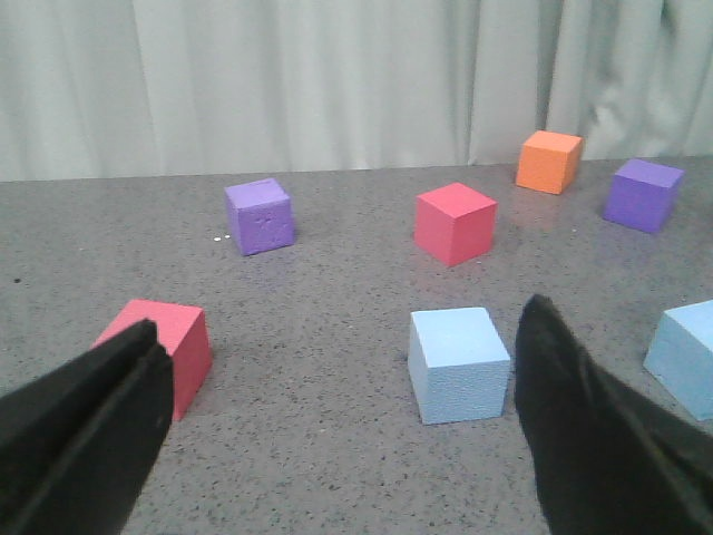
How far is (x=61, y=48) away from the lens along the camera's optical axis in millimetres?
690

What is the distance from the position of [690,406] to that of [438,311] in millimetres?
198

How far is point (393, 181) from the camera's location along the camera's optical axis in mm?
762

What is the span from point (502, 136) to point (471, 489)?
54.2 cm

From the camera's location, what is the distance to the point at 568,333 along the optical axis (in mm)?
93

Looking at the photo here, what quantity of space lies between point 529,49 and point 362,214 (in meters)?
0.312

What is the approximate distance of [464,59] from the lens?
0.733 m

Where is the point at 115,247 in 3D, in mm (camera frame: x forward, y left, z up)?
(619, 273, -6)

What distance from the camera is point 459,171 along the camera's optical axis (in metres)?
0.787

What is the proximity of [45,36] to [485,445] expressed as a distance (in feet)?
2.257

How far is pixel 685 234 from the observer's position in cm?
63.1

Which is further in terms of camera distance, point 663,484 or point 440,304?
point 440,304

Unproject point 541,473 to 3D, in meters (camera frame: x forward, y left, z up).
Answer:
(0.094, -0.031, -0.039)

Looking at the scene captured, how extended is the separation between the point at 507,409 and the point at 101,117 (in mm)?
628

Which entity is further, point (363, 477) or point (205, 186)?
point (205, 186)

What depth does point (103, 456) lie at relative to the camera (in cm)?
7.8

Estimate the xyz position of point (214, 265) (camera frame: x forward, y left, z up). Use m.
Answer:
(0.586, 0.153, -0.025)

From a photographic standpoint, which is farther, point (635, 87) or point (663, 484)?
point (635, 87)

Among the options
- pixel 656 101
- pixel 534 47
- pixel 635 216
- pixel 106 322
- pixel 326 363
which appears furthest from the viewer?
pixel 656 101

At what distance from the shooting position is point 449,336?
40.1cm

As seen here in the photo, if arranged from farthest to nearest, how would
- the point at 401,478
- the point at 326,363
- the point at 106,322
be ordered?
the point at 106,322 > the point at 326,363 > the point at 401,478

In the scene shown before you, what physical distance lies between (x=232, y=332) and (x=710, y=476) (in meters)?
0.461

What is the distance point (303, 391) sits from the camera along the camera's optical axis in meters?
0.434
